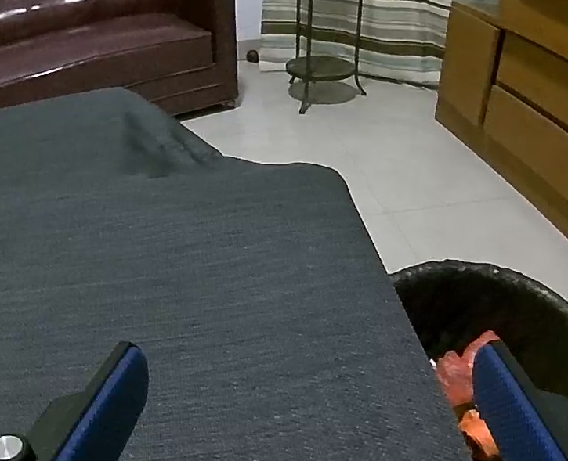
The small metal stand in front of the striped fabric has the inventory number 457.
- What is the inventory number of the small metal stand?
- 457
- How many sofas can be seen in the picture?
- One
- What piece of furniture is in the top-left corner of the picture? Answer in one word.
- Sofa
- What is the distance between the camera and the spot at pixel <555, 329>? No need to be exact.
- about 15 inches
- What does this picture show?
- A dark grey cloth-like surface fills the foreground of a room with a tiled floor, with a black container holding reddish-orange items beside it and a maroon sofa, a small metal stand, a striped curtain and brown wooden furniture behind.
